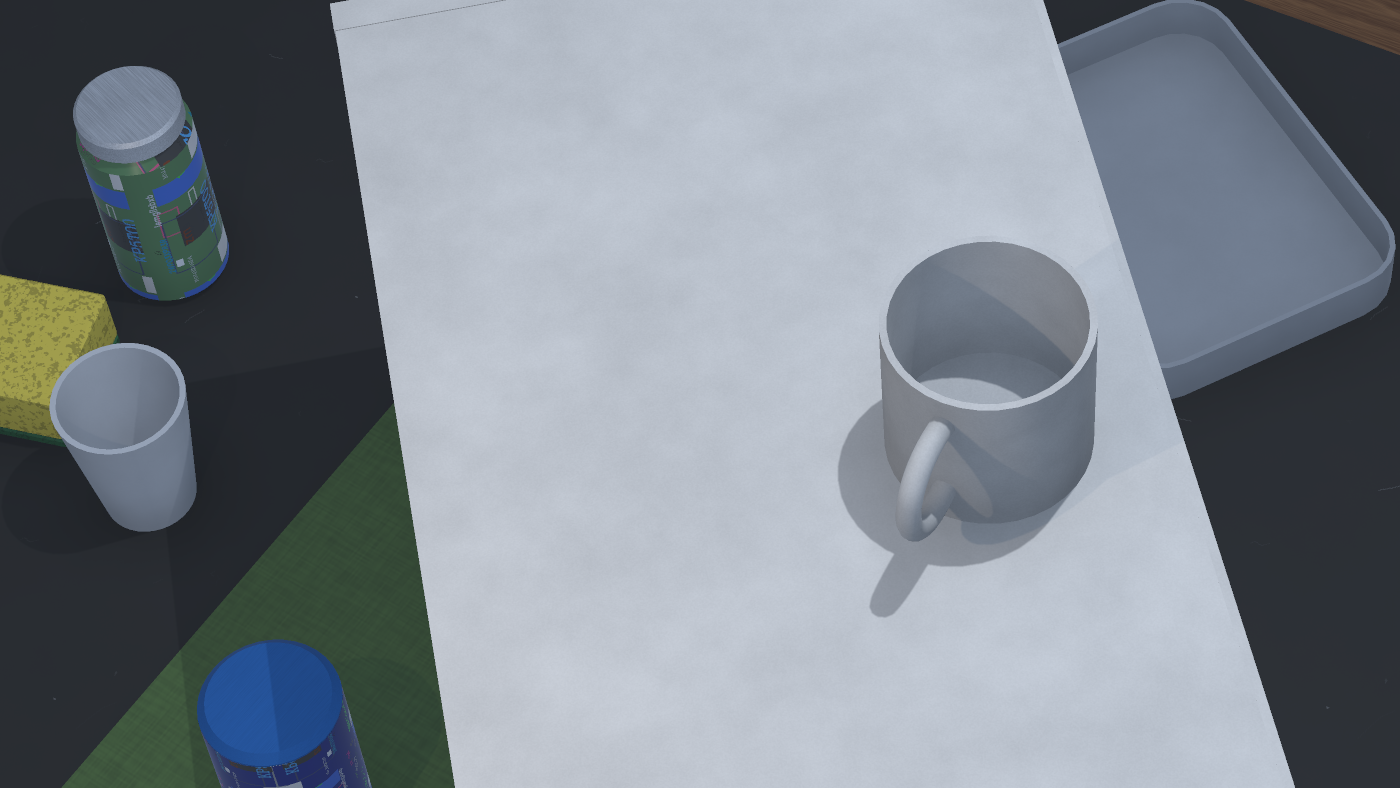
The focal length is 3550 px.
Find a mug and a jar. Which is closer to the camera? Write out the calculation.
Mug: pixel (986, 353), depth: about 144.3 cm
Jar: pixel (150, 183), depth: about 180.4 cm
Depths: 144.3 < 180.4
Answer: mug
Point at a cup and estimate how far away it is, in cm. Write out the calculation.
Pixel: (122, 417)
Endpoints: (111, 344), (132, 529)
Apparent size = sqrt((132 - 111)^2 + (529 - 344)^2) = 186 px
True size: about 9.6 cm
Distance = focal length * true size / apparent size = 3550 * 9.6 / 186 = 183.2 cm
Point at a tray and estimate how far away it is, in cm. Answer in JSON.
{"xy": [1221, 194], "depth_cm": 187.7}
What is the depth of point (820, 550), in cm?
139.8
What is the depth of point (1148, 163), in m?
1.893
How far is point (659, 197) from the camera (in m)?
1.508
